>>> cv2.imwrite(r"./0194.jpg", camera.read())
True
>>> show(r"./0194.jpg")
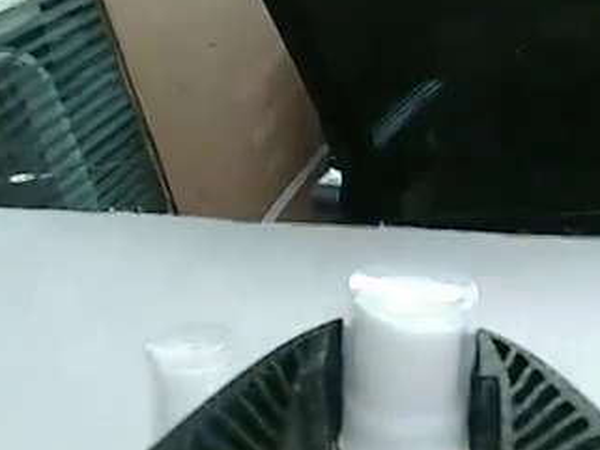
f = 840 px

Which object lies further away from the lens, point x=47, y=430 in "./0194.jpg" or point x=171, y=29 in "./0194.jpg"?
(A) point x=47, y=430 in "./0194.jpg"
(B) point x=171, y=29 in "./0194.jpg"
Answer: (B) point x=171, y=29 in "./0194.jpg"
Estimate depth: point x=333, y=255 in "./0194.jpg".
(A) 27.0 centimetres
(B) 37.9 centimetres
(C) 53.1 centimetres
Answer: (C) 53.1 centimetres
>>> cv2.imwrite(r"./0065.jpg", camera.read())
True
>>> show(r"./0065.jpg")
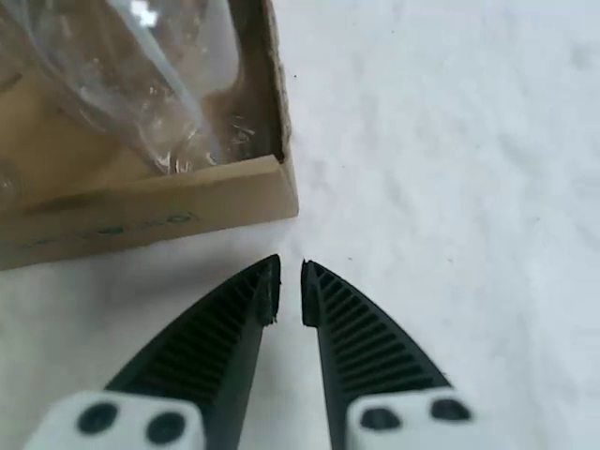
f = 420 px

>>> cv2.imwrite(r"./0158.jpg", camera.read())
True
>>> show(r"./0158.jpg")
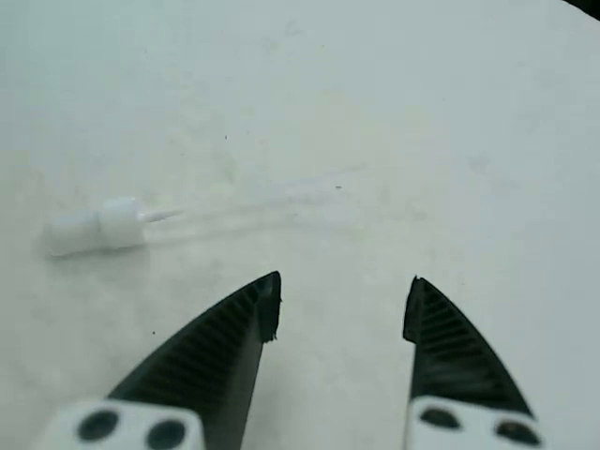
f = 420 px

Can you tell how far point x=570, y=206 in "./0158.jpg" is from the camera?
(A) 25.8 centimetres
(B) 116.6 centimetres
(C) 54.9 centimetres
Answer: (A) 25.8 centimetres
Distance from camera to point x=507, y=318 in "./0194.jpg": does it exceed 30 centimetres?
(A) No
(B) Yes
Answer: (B) Yes
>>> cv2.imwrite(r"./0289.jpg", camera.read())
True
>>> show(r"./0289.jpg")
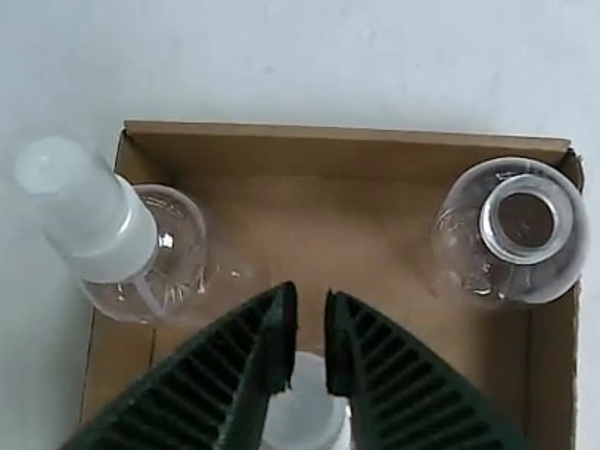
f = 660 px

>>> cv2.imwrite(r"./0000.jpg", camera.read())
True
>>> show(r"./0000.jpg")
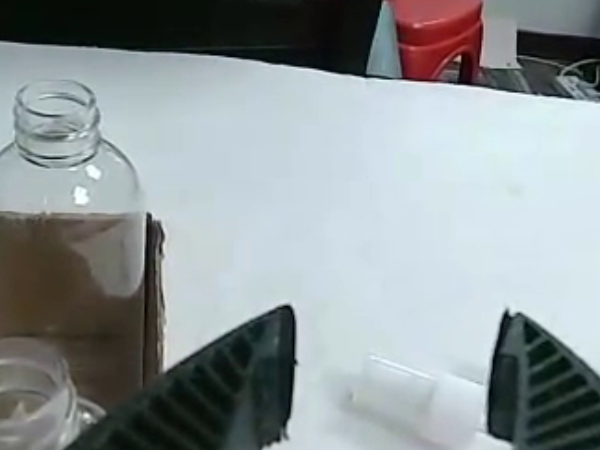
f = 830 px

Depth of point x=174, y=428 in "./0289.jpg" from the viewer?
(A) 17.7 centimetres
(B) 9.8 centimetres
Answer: (B) 9.8 centimetres
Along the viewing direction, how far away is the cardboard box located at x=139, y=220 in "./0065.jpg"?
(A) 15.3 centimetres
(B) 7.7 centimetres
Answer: (A) 15.3 centimetres
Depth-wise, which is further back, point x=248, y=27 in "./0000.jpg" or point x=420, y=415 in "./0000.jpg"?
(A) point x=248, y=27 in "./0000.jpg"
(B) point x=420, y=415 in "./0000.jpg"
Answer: (A) point x=248, y=27 in "./0000.jpg"
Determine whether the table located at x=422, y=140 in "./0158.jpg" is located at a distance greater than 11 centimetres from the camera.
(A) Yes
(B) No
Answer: (A) Yes
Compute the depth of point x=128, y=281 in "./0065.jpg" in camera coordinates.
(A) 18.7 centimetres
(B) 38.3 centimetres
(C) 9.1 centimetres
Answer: (A) 18.7 centimetres
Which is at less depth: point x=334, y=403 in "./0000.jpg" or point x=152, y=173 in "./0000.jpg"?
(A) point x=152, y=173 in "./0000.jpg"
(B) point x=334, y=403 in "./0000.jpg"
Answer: (B) point x=334, y=403 in "./0000.jpg"
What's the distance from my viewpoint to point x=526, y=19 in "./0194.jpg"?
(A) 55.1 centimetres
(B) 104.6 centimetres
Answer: (A) 55.1 centimetres
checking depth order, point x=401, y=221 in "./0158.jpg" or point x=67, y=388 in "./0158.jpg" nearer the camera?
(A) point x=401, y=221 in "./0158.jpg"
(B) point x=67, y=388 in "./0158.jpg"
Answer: (B) point x=67, y=388 in "./0158.jpg"
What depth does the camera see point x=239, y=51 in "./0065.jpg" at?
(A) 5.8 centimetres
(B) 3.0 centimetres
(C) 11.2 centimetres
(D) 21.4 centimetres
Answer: (D) 21.4 centimetres
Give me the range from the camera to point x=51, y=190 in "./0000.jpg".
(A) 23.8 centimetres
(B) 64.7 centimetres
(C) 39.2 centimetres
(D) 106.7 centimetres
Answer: (A) 23.8 centimetres
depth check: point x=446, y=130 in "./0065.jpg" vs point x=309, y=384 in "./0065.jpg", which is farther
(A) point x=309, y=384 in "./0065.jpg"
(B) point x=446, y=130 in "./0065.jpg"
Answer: (B) point x=446, y=130 in "./0065.jpg"
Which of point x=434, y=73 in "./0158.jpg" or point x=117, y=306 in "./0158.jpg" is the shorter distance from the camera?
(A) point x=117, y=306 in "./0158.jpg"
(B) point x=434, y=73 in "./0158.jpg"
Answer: (A) point x=117, y=306 in "./0158.jpg"
